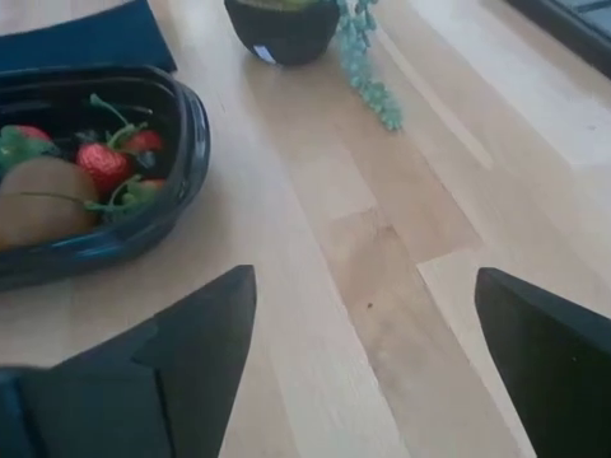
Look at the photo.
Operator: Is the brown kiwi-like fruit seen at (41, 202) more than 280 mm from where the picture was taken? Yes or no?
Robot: No.
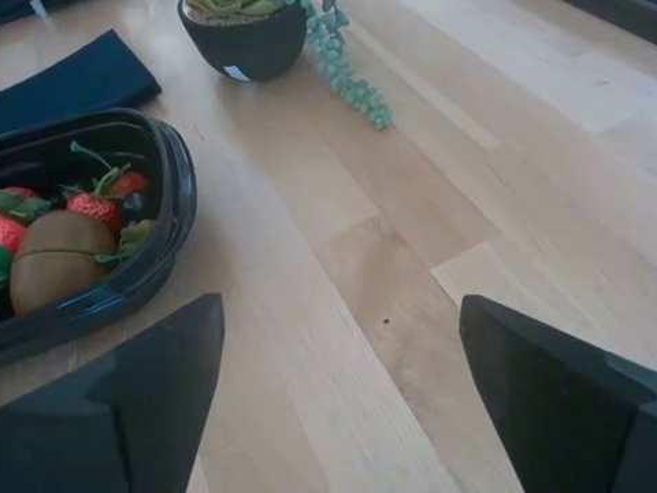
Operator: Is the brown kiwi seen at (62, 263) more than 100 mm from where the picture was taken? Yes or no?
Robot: Yes.
